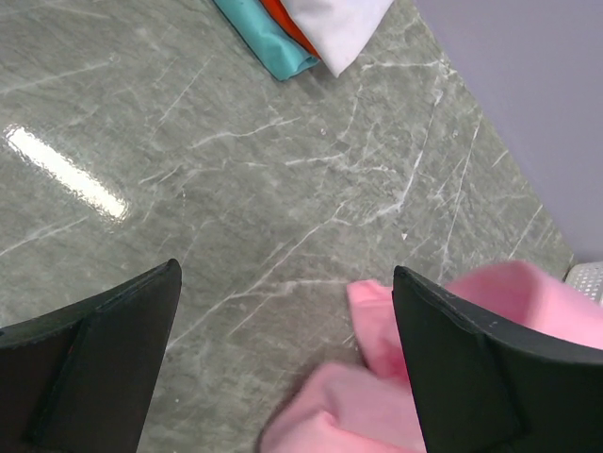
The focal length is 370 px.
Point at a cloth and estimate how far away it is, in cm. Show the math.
Position in the image: (284, 57)
Endpoints: (250, 47), (275, 21)
Apparent size = √((275 − 250)² + (47 − 21)²) = 36 px
Actual size ≈ 3.4 cm
Depth = focal length × actual size ÷ apparent size = 370 × 3.4 ÷ 36 = 34.9 cm
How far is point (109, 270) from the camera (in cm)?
29.9
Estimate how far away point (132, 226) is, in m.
0.310
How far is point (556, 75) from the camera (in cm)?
50.9
